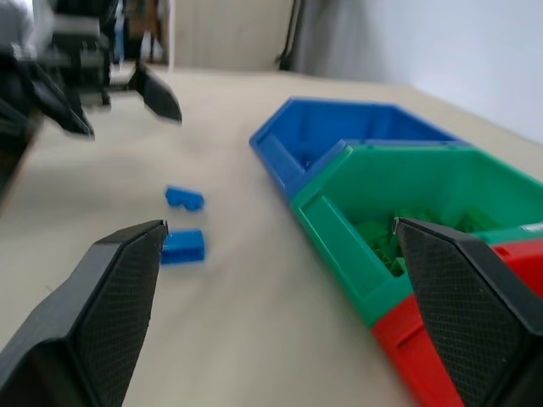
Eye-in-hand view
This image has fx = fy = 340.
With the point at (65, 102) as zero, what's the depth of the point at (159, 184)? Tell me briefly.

Roughly 9.0 centimetres.

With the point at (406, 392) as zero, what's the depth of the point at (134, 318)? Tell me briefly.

Roughly -9.7 centimetres.

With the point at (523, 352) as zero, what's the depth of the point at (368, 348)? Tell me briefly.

Roughly 13.6 centimetres.

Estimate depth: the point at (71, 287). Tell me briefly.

Around 6.3 centimetres.

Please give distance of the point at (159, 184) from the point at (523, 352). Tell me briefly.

Best guess: 29.4 centimetres.

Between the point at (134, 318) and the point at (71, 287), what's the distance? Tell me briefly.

1.8 centimetres

